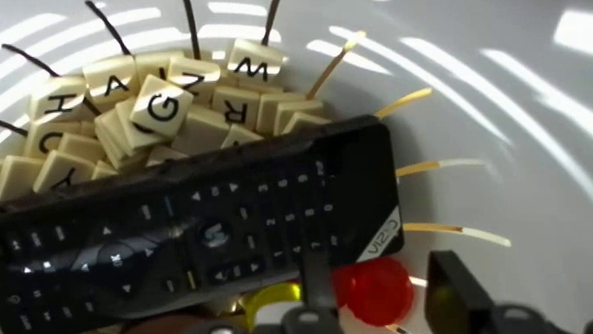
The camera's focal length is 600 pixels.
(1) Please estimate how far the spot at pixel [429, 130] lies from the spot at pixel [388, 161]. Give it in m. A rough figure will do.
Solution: Approximately 0.02 metres.
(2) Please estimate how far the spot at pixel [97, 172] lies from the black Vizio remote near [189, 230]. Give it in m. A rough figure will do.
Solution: Approximately 0.05 metres.
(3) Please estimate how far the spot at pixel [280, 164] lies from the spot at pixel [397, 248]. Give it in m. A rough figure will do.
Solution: Approximately 0.06 metres.
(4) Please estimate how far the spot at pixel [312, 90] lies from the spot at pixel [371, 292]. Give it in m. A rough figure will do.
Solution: Approximately 0.09 metres.
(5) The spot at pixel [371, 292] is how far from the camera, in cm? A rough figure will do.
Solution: Depth: 25 centimetres.
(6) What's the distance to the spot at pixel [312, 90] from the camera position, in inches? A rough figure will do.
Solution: Depth: 9 inches.
